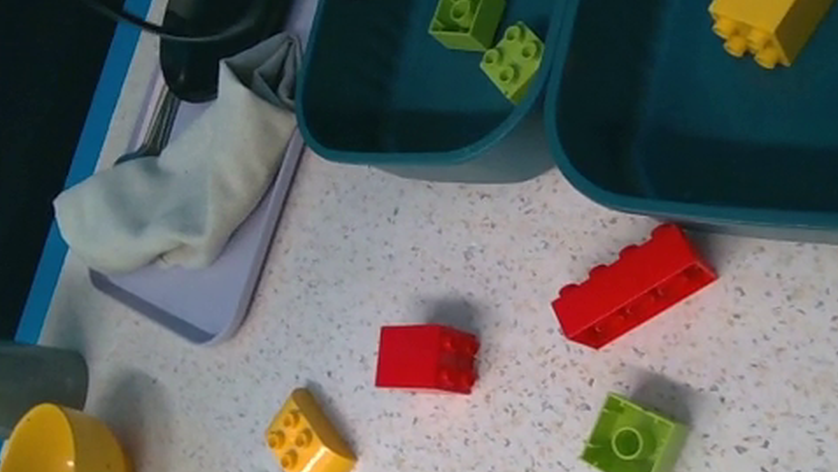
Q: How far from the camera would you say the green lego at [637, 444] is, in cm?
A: 28.4 centimetres or so.
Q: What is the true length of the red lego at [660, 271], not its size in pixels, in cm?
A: It measures roughly 6.3 centimetres.
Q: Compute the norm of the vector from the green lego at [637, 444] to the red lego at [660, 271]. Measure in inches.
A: It comes to 2.8 inches.
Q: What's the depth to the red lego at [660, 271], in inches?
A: 10.9 inches from the camera.
